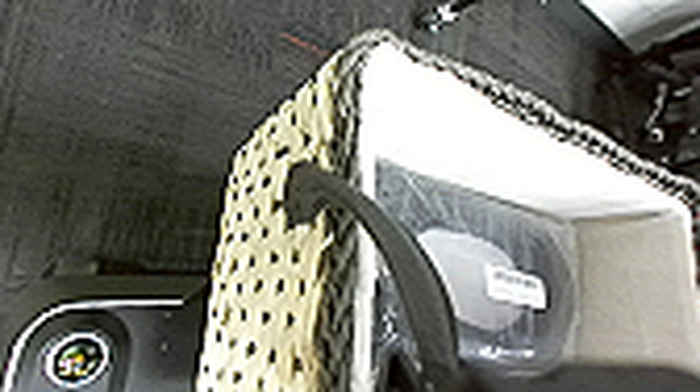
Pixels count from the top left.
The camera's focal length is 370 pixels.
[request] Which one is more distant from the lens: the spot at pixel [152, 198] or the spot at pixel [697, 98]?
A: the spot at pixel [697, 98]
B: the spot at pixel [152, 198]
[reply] A
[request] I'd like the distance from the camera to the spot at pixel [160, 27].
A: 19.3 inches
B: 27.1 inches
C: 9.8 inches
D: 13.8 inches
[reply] B
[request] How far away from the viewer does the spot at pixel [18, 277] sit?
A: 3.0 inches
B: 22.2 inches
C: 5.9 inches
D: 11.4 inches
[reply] B
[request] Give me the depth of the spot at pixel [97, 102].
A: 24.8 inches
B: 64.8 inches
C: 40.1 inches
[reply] A
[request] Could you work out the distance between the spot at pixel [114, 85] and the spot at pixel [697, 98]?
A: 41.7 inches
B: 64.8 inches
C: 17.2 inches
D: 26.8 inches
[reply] B
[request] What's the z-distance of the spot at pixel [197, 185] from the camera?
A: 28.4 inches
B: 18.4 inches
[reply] A
